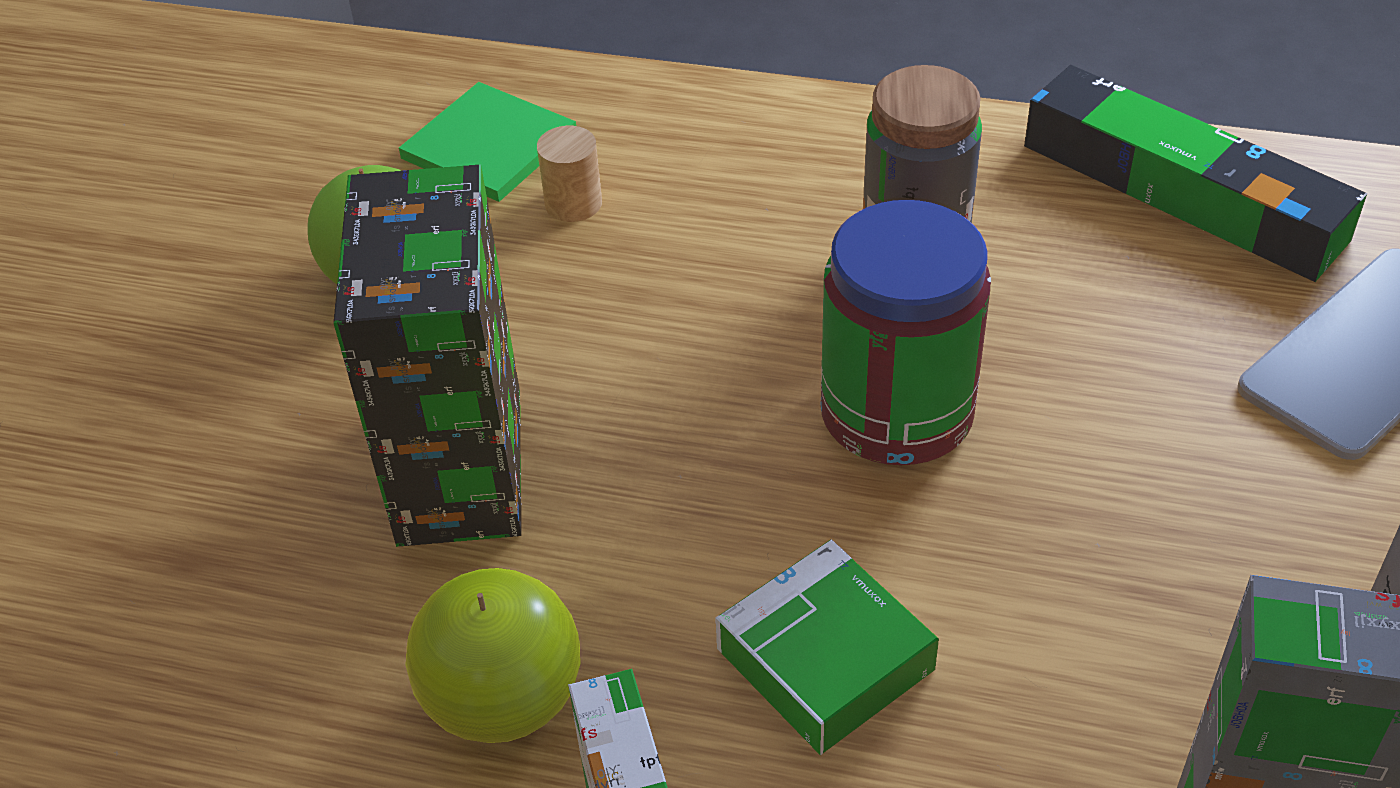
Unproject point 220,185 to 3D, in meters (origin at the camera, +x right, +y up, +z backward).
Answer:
(-0.303, 0.132, -1.053)

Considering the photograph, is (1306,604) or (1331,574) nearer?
(1306,604)

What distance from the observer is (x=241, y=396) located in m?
0.928

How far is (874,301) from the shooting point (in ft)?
2.601

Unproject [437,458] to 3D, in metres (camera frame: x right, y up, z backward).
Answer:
(-0.127, -0.031, -0.804)

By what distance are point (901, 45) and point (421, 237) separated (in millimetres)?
1979

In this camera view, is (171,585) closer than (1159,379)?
Yes

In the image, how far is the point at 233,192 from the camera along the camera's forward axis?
1.048 meters

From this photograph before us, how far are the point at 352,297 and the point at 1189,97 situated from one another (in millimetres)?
2030

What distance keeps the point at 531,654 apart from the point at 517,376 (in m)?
0.223

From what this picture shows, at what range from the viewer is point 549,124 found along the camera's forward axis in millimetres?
1068

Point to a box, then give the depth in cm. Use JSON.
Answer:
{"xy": [826, 645], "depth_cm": 76.9}

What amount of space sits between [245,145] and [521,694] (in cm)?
50.6

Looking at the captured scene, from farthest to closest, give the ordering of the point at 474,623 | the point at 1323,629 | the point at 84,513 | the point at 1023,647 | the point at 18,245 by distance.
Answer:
1. the point at 18,245
2. the point at 84,513
3. the point at 1023,647
4. the point at 474,623
5. the point at 1323,629

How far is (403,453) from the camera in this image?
0.799m

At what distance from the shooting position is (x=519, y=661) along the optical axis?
0.726 metres

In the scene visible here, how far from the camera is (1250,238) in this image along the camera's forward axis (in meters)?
0.969

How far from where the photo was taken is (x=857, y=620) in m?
0.778
